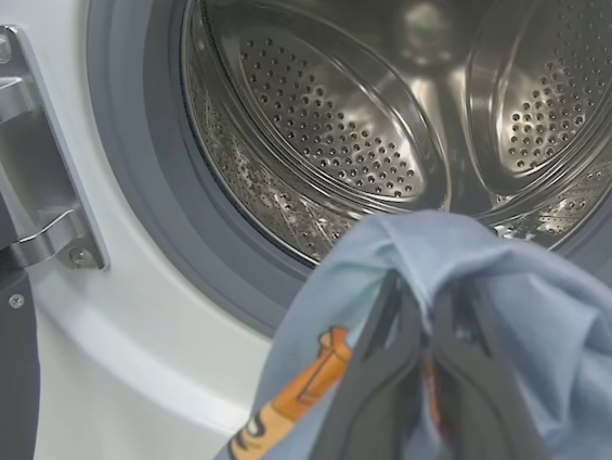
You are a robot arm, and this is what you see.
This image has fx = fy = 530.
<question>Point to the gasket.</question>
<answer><130, 158></answer>
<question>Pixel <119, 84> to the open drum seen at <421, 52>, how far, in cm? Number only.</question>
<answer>36.2</answer>
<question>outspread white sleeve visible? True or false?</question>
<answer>False.</answer>
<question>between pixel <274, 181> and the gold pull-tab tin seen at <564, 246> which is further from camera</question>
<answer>Not in frame.</answer>
